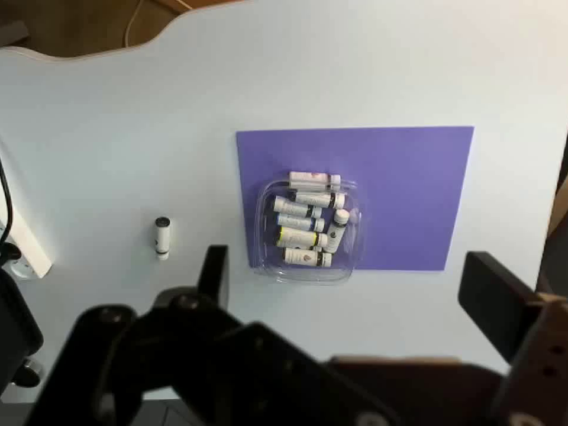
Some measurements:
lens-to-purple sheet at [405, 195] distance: 67.1 centimeters
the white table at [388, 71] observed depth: 56.6 centimeters
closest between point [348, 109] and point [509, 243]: Point [348, 109]
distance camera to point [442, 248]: 72.6 centimeters
